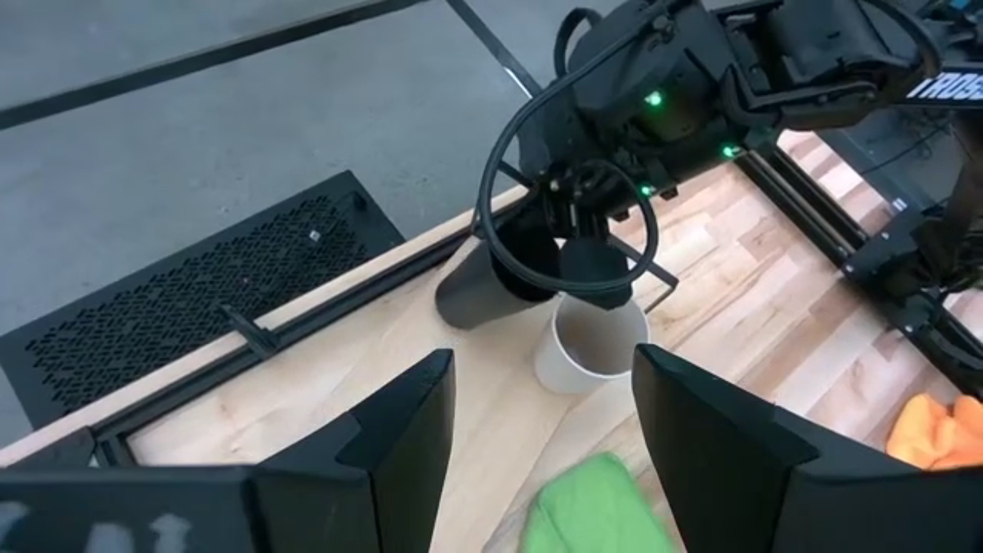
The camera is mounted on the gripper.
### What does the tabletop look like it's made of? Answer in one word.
Wood

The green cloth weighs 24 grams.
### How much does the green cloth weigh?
The green cloth weighs 24 grams.

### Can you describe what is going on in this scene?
A black robot arm with green lights reaches down toward a dark cup that is tilted beside a white cup. A green cloth and an orange cloth lie nearby, and the black fingers of another gripper are visible in the foreground. A grey floor can be seen past the edge of the work surface.

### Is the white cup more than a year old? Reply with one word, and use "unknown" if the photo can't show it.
Unknown

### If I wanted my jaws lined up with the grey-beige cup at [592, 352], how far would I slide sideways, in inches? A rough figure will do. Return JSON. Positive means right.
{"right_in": 3}

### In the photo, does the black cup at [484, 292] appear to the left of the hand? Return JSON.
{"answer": true}

